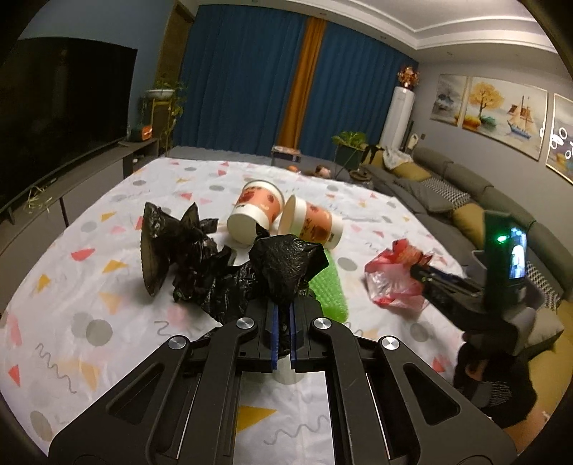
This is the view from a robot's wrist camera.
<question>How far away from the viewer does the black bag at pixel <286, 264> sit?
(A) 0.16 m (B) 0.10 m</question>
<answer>B</answer>
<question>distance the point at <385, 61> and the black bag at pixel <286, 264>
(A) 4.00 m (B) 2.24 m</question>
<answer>A</answer>
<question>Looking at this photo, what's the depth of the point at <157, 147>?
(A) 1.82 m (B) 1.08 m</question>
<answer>A</answer>
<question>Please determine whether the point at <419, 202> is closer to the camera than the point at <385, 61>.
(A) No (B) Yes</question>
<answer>B</answer>
